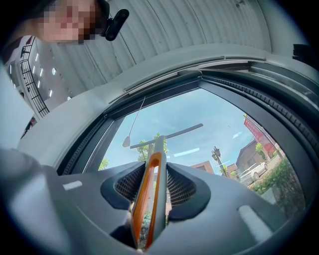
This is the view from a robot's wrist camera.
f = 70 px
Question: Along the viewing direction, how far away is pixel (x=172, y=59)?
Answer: 0.917 meters

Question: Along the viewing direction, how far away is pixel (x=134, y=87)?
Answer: 1.093 meters

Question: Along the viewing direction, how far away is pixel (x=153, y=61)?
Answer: 0.965 meters

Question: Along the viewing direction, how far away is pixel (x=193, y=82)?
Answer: 0.420 meters

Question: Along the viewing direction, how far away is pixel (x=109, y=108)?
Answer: 0.606 meters

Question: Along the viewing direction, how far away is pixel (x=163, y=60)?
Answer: 0.938 meters

